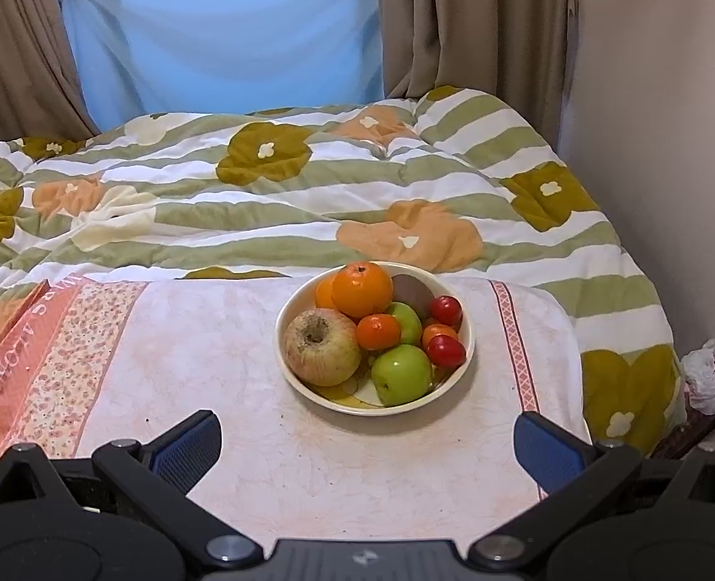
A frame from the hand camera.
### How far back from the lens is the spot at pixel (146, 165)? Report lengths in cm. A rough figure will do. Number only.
116

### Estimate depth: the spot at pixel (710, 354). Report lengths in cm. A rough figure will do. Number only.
73

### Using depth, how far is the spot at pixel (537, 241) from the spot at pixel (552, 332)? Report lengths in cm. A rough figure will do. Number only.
45

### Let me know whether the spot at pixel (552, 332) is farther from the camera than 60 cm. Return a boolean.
False

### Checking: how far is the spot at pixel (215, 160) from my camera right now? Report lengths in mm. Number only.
1133

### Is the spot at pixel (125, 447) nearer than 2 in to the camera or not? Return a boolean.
False

